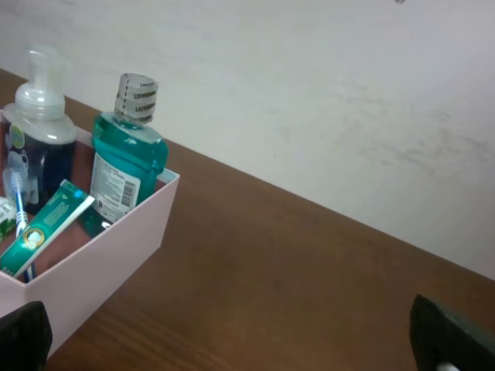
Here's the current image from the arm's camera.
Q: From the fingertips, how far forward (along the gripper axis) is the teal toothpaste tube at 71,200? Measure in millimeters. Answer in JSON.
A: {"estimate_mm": 222}
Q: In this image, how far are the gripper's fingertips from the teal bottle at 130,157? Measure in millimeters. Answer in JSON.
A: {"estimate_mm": 228}
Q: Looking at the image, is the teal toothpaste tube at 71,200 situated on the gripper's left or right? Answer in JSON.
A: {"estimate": "left"}
